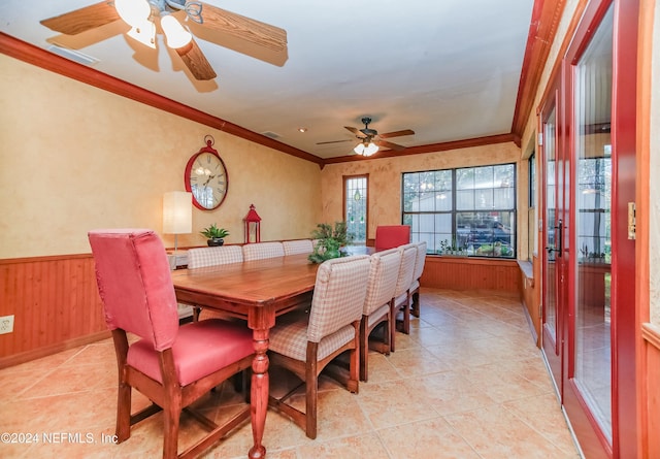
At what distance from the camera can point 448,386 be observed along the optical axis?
2102mm

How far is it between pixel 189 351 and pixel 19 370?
6.85 feet

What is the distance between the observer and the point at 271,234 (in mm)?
5188

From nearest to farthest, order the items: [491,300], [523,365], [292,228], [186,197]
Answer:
[523,365], [186,197], [491,300], [292,228]

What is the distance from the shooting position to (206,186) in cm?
402

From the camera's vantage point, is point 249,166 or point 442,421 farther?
point 249,166

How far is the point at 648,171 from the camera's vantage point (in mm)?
857

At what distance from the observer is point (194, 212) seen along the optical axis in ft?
12.7

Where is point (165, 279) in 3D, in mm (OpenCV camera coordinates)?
(-708, 213, 1257)

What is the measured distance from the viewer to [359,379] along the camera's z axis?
2195 mm

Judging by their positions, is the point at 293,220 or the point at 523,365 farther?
the point at 293,220

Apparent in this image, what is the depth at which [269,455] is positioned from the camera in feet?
4.82

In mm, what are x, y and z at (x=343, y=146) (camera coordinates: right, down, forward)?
(261, -1548, 5477)

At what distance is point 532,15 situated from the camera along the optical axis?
6.73 ft

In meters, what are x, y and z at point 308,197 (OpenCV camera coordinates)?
(-0.45, -0.68, 6.20)

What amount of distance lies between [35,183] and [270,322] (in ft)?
8.63

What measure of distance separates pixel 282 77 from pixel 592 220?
277 cm

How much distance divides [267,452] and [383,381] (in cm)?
99

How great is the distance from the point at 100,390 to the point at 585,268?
314 cm

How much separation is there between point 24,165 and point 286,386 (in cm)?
284

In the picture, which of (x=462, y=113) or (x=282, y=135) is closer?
(x=462, y=113)

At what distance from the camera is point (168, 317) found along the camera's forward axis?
4.13 ft

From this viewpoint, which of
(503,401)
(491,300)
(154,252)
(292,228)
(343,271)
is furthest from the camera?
(292,228)
